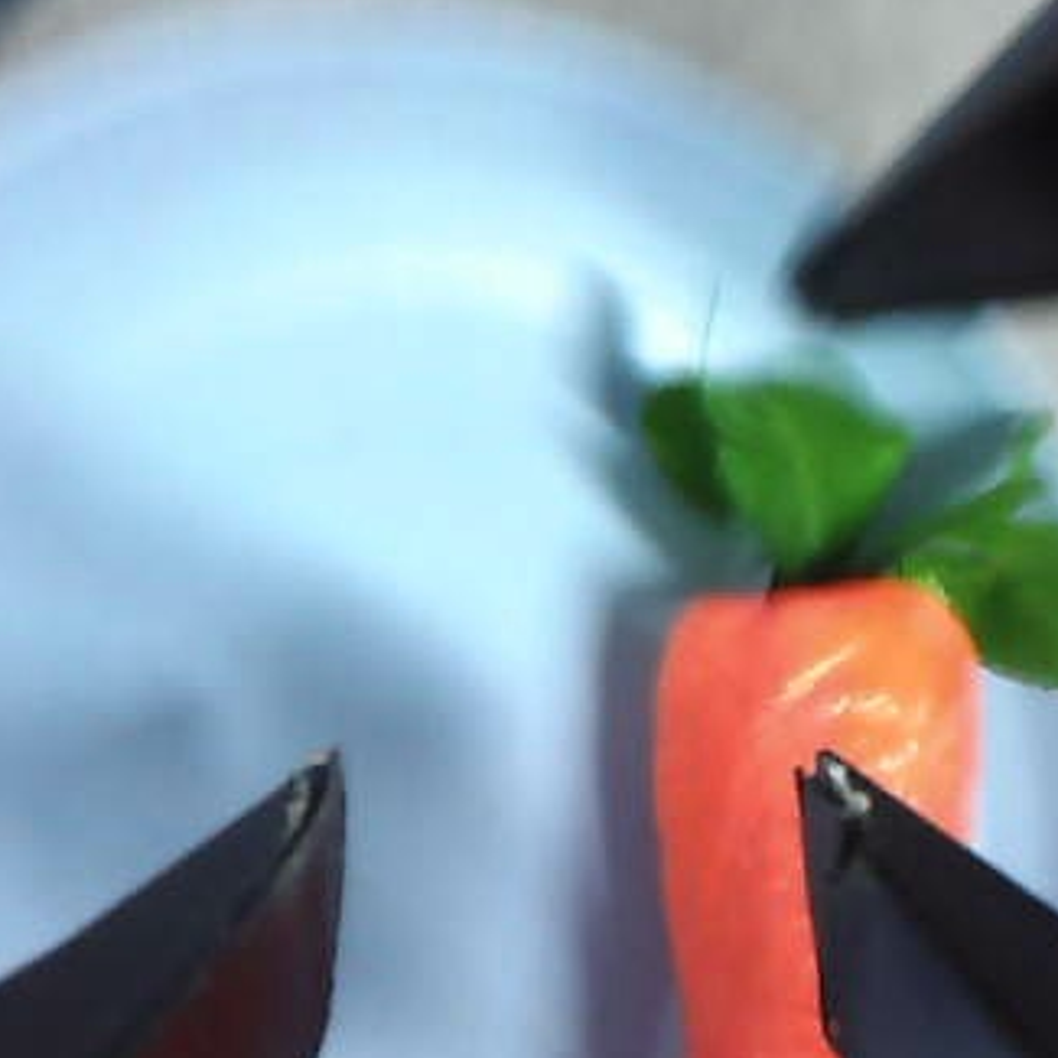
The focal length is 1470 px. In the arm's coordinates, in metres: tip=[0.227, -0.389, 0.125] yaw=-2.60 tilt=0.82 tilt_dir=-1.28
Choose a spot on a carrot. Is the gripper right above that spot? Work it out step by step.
Carrot: at (854, 659)
Where the gripper would land: (407, 956)
Gap right in the picture ≈ 0.054 m
Gap up in the picture ≈ 0.035 m
Picture right, in the arm's axes = (cos(yaw), sin(yaw)) = (cos(-2.60), sin(-2.60)) = (-0.857, -0.516)
Picture up, in the arm's axes = (-sin(yaw), cos(yaw)) = (0.516, -0.857)
Move = gap right · picture right + gap up · picture up = 0.054 · (-0.857, -0.516) + 0.035 · (0.516, -0.857) = (-0.028, -0.058) m
Goal = tip + move = (0.227, -0.389) + (-0.028, -0.058) = (0.199, -0.447) m
Length of the move = √((-0.028)² + (-0.058)²) = 0.064 m
Lined up (within 0.02 m)? 0.064 ≥ 0.02, so no
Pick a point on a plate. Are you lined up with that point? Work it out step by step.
Plate: at (398, 545)
Where the gripper would land: (407, 956)
Gap right in the picture ≈ -0.006 m
Gap up in the picture ≈ 0.062 m
Picture right, in the arm's axes = (cos(yaw), sin(yaw)) = (cos(-2.60), sin(-2.60)) = (-0.857, -0.516)
Picture up, in the arm's axes = (-sin(yaw), cos(yaw)) = (0.516, -0.857)
Move = gap right · picture right + gap up · picture up = -0.006 · (-0.857, -0.516) + 0.062 · (0.516, -0.857) = (0.037, -0.050) m
Goal = tip + move = (0.227, -0.389) + (0.037, -0.050) = (0.264, -0.439) m
Length of the move = √(0.037² + (-0.050)²) = 0.062 m
Lined up (within 0.02 m)? 0.062 ≥ 0.02, so no
